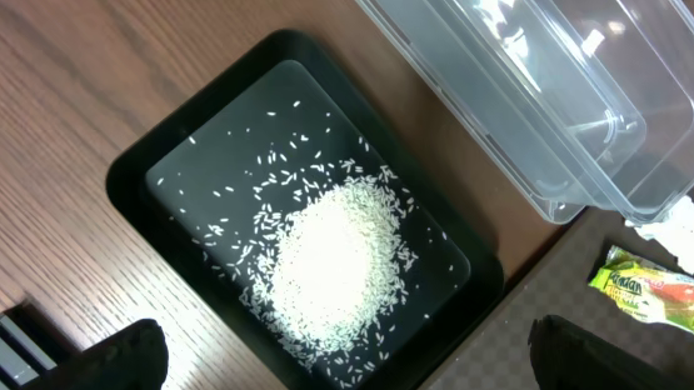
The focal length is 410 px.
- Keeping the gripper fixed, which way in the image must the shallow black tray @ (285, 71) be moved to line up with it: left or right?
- Right
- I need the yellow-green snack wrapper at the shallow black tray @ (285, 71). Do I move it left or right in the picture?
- Left
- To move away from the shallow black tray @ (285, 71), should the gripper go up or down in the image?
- Down
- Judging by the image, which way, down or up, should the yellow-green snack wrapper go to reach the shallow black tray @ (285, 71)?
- Up
